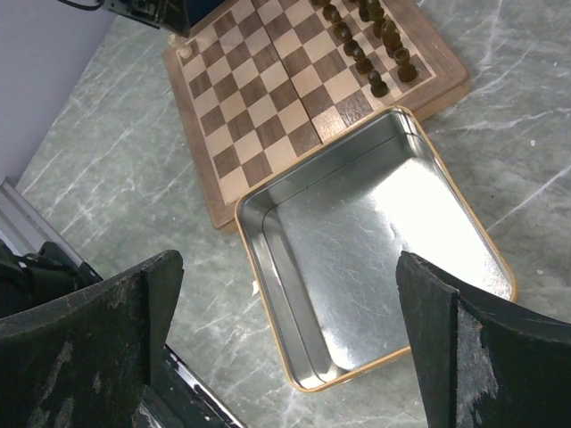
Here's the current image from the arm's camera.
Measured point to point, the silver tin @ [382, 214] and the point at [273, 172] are 0.118 m apart.
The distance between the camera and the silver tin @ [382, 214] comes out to 0.355 m.
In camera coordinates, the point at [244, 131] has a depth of 0.428 m.
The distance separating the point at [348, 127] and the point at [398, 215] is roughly 0.097 m.
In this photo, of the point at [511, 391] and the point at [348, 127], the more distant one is the point at [348, 127].
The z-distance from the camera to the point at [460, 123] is 0.345 m.
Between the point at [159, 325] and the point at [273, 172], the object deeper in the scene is the point at [273, 172].
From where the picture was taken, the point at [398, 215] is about 0.347 m away.
